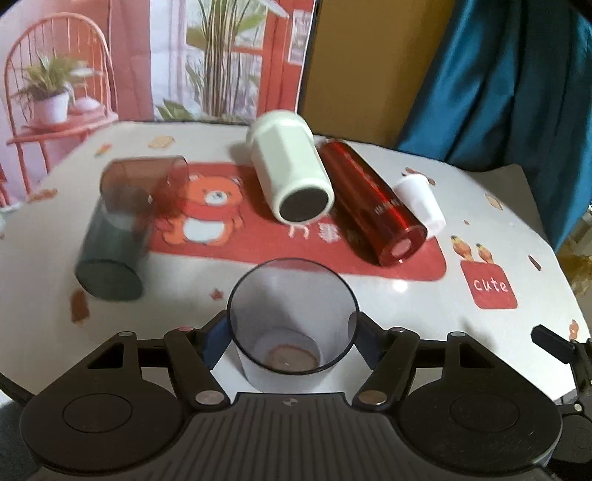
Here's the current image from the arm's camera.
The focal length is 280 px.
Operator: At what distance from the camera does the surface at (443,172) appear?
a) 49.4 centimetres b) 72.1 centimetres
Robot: a) 49.4 centimetres
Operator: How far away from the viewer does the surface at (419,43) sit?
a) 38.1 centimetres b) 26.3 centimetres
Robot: a) 38.1 centimetres
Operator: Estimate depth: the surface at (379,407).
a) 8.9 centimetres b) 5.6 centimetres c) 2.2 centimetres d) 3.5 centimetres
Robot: b) 5.6 centimetres
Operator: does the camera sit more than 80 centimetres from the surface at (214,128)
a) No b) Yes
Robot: a) No
